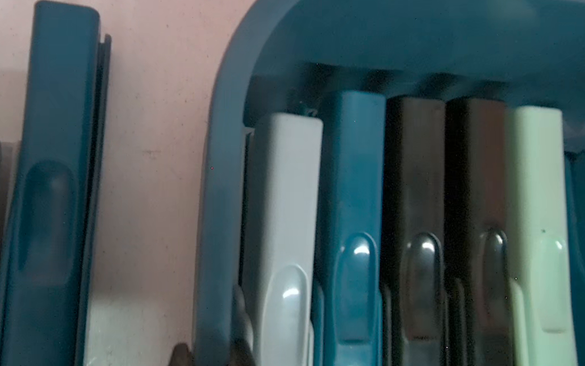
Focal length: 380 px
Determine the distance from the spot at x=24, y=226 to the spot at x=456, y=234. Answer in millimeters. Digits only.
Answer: 157
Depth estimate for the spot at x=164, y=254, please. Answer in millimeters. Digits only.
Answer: 147
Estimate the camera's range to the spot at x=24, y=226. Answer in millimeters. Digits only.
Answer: 97
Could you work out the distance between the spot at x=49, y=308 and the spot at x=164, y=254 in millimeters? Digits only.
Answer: 52
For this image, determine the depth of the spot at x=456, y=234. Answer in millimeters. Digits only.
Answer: 171
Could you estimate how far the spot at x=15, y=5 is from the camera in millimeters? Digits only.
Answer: 121
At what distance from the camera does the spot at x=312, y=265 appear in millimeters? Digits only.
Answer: 144
